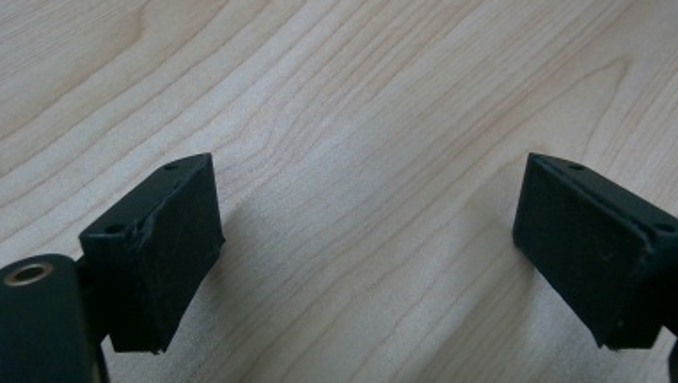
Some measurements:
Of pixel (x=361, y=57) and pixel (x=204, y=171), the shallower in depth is pixel (x=204, y=171).
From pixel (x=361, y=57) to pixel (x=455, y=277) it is 7.9 centimetres.
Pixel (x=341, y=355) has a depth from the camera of 9.5 centimetres.
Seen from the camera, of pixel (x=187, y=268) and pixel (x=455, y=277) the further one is pixel (x=455, y=277).
